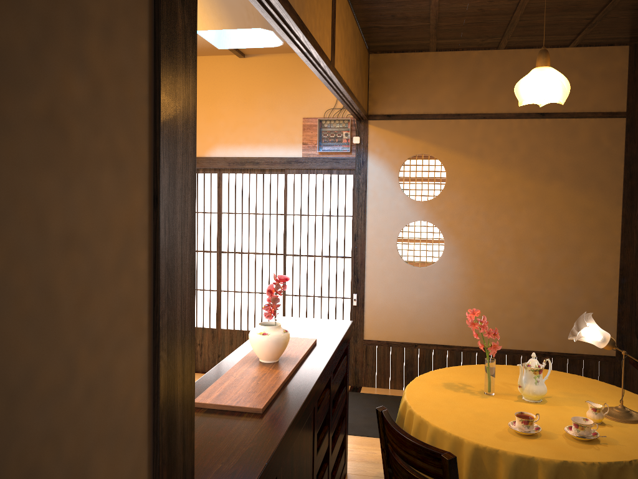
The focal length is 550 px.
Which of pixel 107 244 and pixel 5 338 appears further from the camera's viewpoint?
pixel 107 244

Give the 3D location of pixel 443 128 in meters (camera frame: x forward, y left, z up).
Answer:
(4.87, -1.10, 0.84)

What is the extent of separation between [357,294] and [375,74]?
2.00 meters

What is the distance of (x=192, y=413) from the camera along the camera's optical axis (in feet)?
4.35

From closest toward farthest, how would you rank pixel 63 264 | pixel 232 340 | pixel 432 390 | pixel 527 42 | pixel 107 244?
1. pixel 63 264
2. pixel 107 244
3. pixel 432 390
4. pixel 527 42
5. pixel 232 340

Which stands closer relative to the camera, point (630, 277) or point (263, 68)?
point (630, 277)

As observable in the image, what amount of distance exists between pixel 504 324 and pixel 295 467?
3.28m

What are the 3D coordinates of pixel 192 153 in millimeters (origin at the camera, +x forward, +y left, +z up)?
(1283, 294, 163)

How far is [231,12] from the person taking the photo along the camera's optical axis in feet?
10.7

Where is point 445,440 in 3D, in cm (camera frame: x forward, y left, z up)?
(250, -57, -98)

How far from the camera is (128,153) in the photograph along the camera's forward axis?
1.04 meters

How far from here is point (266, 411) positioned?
78.1 inches

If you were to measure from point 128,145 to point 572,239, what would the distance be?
446 centimetres

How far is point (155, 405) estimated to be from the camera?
1156 millimetres

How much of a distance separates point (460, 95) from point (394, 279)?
172 centimetres

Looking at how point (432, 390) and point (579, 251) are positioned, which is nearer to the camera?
point (432, 390)

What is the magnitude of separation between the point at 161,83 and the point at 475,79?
4153mm

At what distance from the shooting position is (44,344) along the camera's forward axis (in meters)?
0.82

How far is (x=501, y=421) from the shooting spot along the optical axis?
104 inches

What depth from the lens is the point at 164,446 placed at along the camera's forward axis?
118cm

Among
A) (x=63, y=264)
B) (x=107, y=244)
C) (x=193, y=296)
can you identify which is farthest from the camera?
(x=193, y=296)

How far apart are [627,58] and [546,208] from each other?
54.3 inches

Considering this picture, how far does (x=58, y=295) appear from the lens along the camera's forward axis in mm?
850
